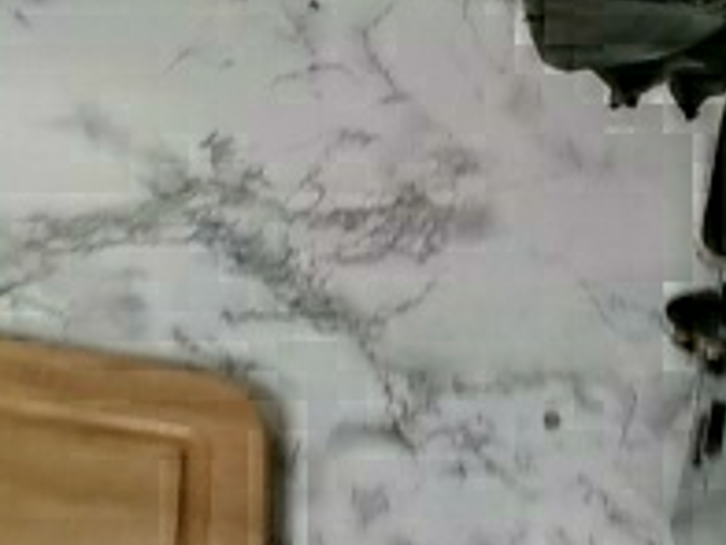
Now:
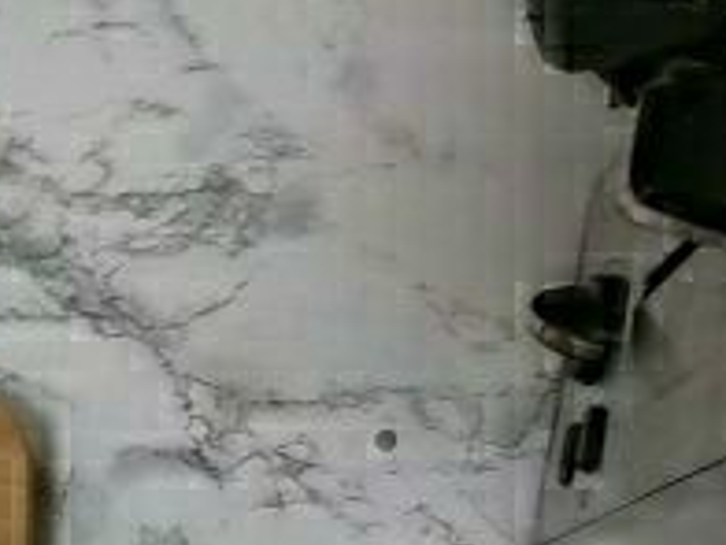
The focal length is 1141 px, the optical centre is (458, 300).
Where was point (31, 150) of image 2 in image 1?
[261, 177]
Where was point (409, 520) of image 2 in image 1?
[571, 489]
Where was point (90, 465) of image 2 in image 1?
[313, 438]
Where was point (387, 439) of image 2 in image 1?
[552, 418]
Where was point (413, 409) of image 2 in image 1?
[575, 393]
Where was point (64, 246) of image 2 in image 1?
[289, 257]
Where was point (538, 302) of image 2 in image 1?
[671, 307]
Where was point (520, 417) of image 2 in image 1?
[671, 398]
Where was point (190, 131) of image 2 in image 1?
[386, 154]
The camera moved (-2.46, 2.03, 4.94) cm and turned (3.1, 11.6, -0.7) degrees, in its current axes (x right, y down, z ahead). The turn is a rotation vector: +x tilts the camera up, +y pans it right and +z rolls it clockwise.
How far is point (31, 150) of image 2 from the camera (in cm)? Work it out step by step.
Match in image 1: (261, 177)
Lens distortion: small
Without the rotation = (261, 177) rotated by (-3.1, -11.6, 0.7) degrees = (14, 230)
Parallax in y = 230 - 150 = 80 px
Pixels from centre = 230 - 300 = -70 px
Depth = (focal length × move down - pixels from centre × move ahead) / parallax = (1141 × 2.03 - (-70) × 4.94) / 80 = (2316.23 - (-345.8)) / 80 = 2662.03 / 80 = 33.3 cm
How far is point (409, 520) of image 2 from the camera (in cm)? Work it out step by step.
Match in image 1: (571, 489)
Lens distortion: small
Without the rotation = (571, 489) rotated by (-3.1, -11.6, 0.7) degrees = (336, 553)
Parallax in x = 336 - 409 = -73 px
Pixels from centre = 336 - 458 = -122 px
Depth = (focal length × move right - pixels from centre × move ahead) / parallax = (1141 × (-2.46) - (-122) × 4.94) / (-73) = (-2806.86 - (-602.68)) / (-73) = -2204.18 / (-73) = 30.2 cm
